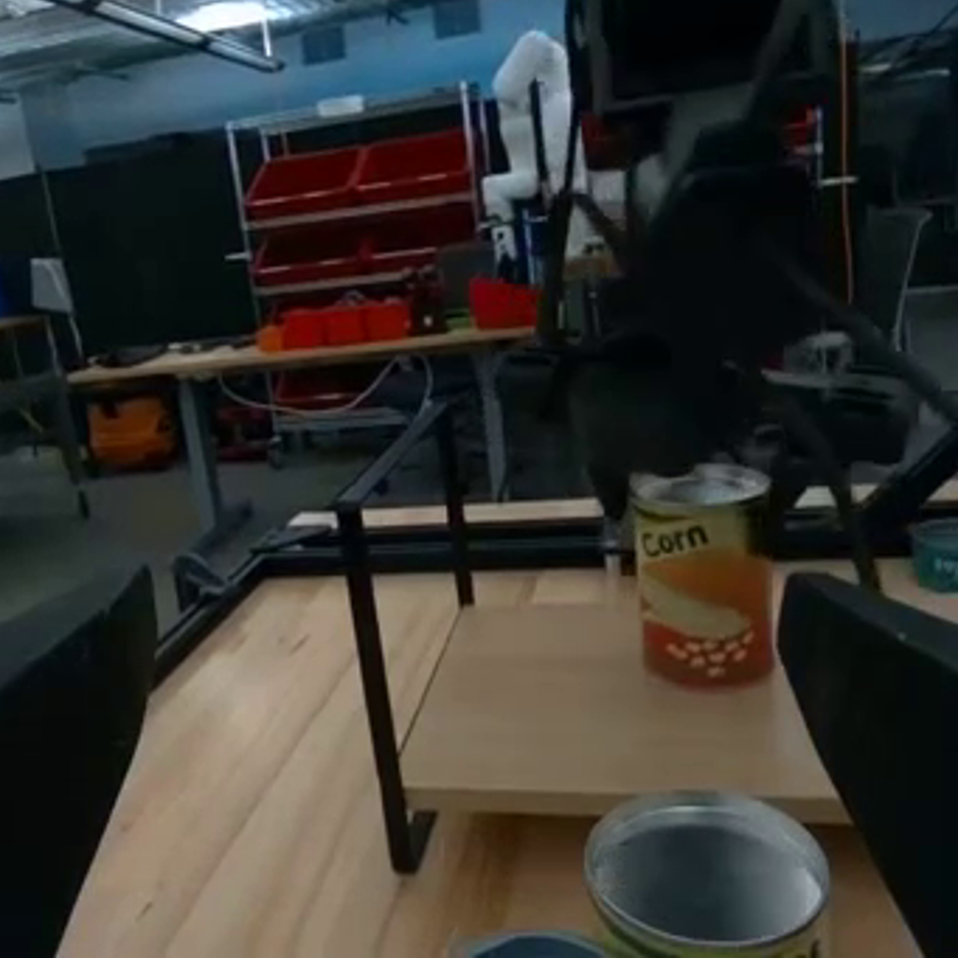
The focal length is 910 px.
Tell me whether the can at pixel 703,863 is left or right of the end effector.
right
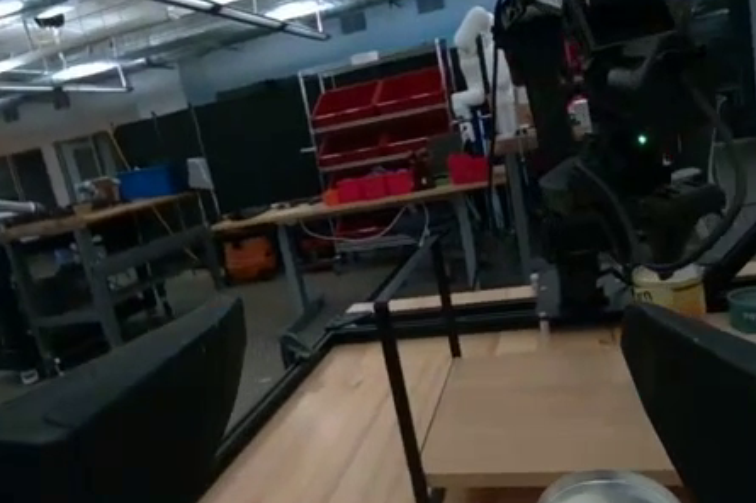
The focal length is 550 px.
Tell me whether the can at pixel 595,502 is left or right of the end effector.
right
